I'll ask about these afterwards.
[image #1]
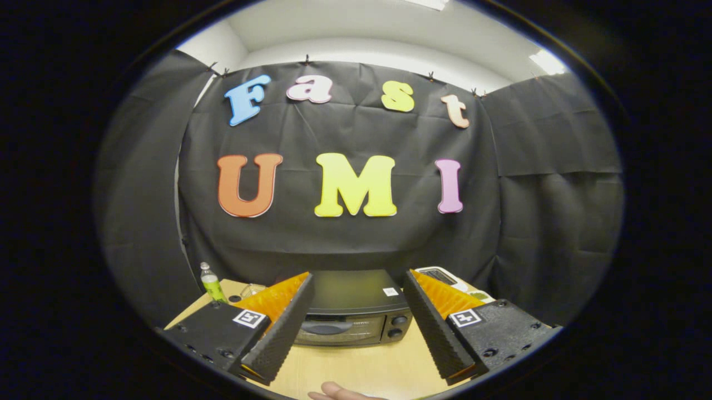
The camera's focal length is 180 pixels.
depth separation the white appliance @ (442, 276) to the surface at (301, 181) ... 21.6 centimeters
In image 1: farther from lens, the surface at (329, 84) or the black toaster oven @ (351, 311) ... the surface at (329, 84)
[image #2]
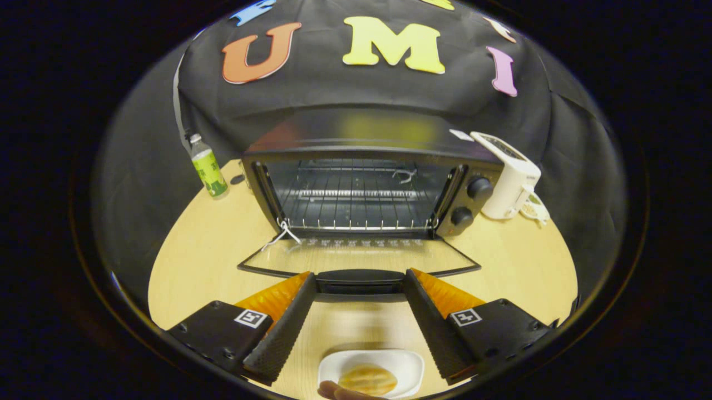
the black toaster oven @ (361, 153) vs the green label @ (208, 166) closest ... the black toaster oven
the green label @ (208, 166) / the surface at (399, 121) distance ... 42.4 centimeters
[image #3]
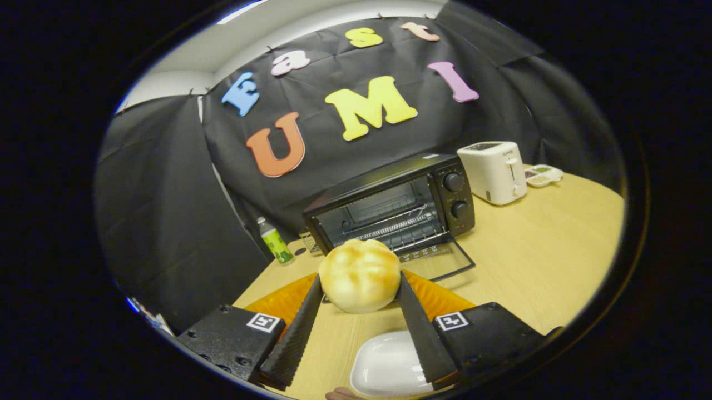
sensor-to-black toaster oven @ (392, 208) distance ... 53.7 centimeters
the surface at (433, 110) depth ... 64.0 centimeters
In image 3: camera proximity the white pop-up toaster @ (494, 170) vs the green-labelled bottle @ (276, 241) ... the white pop-up toaster
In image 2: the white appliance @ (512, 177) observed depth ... 25.7 centimeters
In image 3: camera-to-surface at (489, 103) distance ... 58.3 centimeters
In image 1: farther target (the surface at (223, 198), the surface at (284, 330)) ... the surface at (223, 198)
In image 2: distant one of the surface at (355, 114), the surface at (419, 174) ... the surface at (419, 174)
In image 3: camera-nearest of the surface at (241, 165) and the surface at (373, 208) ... the surface at (373, 208)
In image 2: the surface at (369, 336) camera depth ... 18.3 centimeters
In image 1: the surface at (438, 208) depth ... 81.2 centimeters
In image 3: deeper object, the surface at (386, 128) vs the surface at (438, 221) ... the surface at (386, 128)
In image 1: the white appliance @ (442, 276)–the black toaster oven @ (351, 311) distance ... 34.6 centimeters
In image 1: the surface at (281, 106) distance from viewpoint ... 71.9 centimeters
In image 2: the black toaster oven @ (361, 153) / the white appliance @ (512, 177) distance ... 30.5 centimeters
